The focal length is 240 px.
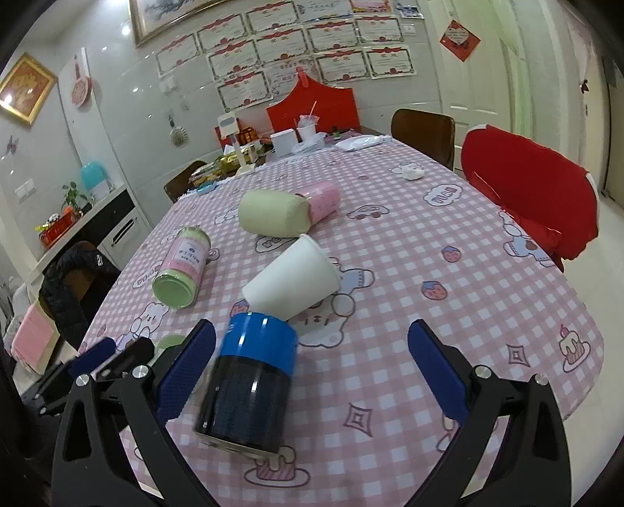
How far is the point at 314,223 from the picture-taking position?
15.13 inches

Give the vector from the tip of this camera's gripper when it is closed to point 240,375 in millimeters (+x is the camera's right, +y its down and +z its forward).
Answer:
(-49, 46, 17)

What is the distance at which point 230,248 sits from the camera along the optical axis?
0.42 meters

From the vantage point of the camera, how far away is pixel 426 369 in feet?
0.29

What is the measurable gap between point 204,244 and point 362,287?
0.27 metres

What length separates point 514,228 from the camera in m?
0.26

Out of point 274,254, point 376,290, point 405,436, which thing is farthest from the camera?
point 274,254

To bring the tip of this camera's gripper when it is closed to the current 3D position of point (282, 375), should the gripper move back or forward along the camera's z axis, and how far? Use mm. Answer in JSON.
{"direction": "forward", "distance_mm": 31}

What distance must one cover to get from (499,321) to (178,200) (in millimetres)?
978

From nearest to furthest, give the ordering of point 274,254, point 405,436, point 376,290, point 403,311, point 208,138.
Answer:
point 405,436
point 403,311
point 376,290
point 274,254
point 208,138

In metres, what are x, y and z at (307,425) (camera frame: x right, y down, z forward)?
(-0.002, 0.141, 0.164)

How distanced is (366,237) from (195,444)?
33.7 centimetres

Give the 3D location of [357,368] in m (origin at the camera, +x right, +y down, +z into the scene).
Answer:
(0.042, 0.101, 0.197)

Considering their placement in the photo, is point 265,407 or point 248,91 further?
point 248,91

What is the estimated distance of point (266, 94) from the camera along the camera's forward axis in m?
1.07

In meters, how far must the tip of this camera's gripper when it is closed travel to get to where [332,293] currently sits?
0.15

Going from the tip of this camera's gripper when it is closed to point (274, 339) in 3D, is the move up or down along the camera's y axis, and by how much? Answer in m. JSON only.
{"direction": "down", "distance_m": 0.027}

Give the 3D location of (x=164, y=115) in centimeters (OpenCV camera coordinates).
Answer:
(-85.3, -82.3, 104.7)

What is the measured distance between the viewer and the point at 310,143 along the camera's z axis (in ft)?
2.62

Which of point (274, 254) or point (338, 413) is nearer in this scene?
point (338, 413)

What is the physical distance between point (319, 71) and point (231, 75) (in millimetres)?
471

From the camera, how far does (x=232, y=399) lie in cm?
13.3

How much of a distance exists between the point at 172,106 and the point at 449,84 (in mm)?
2272

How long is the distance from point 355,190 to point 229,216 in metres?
0.29

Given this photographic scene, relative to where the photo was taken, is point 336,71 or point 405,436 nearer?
point 405,436

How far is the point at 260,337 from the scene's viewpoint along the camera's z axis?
171 mm

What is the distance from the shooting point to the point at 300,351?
0.743ft
